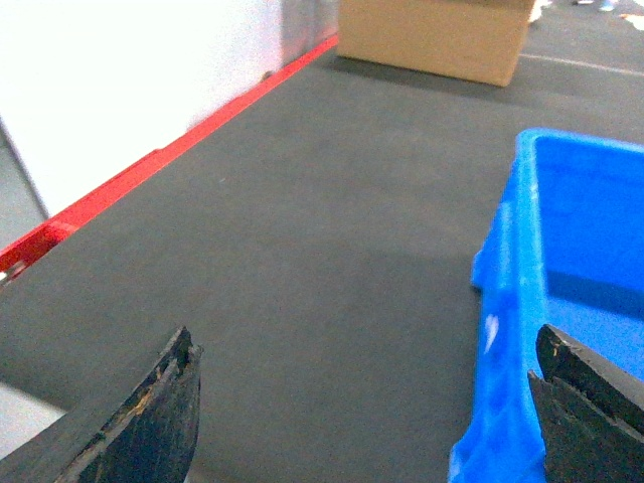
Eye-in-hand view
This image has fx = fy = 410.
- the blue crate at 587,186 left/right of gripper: right
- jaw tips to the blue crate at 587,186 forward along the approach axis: 295 mm
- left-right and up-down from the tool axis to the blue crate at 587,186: 243 mm to the right, 76 mm down
